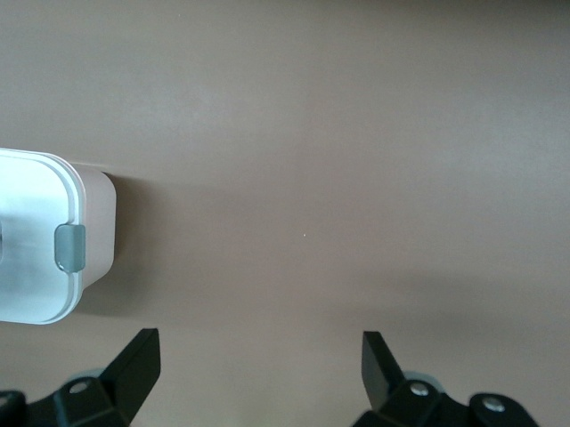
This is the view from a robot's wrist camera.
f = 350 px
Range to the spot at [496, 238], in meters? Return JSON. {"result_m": 0.582}
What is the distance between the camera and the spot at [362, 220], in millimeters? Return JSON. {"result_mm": 588}
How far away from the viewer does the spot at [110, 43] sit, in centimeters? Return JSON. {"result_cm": 57.1}
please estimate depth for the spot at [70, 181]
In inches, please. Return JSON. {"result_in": 18.1}
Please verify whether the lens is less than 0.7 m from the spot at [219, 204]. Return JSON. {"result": true}
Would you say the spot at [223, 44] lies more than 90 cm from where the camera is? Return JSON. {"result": false}
